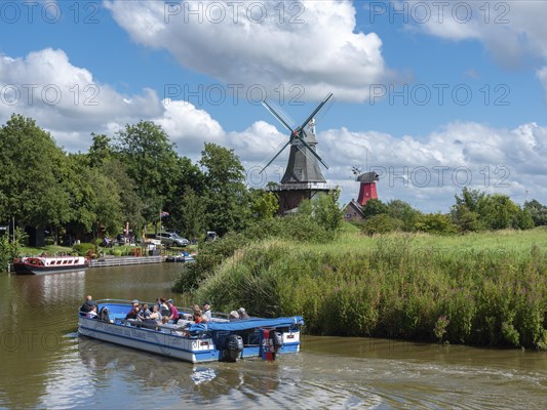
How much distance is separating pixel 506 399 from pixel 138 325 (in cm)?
1429

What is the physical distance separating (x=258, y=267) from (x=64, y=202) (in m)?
49.9

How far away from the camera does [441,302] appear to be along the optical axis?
24576 millimetres

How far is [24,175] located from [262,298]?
172 feet

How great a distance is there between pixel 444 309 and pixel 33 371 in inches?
554

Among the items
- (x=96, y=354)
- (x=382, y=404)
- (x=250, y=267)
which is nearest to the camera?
(x=382, y=404)

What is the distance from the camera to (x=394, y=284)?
2653cm

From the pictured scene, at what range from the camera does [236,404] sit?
1785 cm

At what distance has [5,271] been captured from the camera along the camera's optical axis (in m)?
63.8

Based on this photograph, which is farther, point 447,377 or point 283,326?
point 283,326

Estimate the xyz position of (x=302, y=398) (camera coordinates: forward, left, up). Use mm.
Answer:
(17932, -741, -4990)

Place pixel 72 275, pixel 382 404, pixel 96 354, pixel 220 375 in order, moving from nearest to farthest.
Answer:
1. pixel 382 404
2. pixel 220 375
3. pixel 96 354
4. pixel 72 275

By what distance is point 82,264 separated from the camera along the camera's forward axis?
6814 centimetres

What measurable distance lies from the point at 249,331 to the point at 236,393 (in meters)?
4.38

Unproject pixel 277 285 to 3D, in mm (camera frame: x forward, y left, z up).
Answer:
(29114, -171, -3375)

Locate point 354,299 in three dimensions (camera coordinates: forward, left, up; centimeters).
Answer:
(2646, -308, -361)

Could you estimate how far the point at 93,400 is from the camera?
1871 cm

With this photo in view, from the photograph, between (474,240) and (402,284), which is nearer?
(402,284)

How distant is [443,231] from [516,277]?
121ft

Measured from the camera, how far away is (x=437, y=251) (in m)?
29.4

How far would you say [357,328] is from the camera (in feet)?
86.6

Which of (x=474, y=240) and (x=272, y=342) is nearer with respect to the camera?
(x=272, y=342)

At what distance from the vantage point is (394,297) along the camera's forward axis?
85.1 ft
